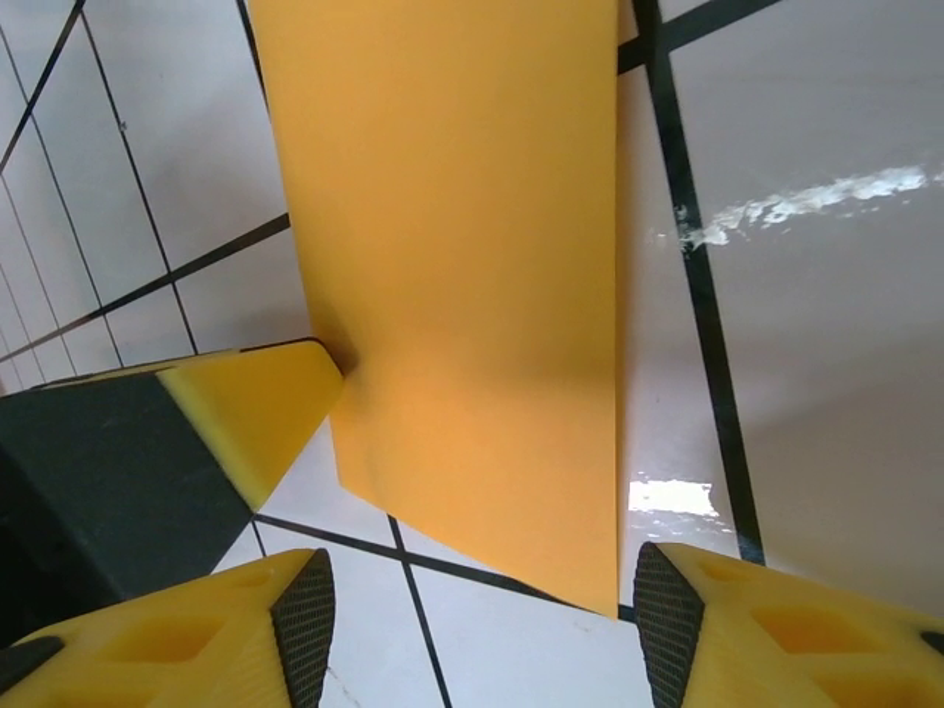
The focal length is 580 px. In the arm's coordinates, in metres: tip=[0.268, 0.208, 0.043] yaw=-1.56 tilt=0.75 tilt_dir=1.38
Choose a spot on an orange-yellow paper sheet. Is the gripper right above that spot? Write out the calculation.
Orange-yellow paper sheet: pixel (447, 129)
Spot straight below the gripper: (591, 493)
Gap right in the picture ~ -0.033 m
Gap up in the picture ~ 0.068 m
Picture right, in the arm's axes = (cos(yaw), sin(yaw)) = (cos(-1.56), sin(-1.56)) = (0.011, -1.000)
Picture up, in the arm's axes = (-sin(yaw), cos(yaw)) = (1.000, 0.011)
Move = gap right * picture right + gap up * picture up = -0.033 * (0.011, -1.000) + 0.068 * (1.000, 0.011) = (0.068, 0.034) m
New position = tip + move = (0.268, 0.208) + (0.068, 0.034) = (0.336, 0.242) m
Distance to move = sqrt(0.068**2 + 0.034**2) = 0.076 m
Lined up (within 0.02 m)? 0.076 >= 0.02, so no
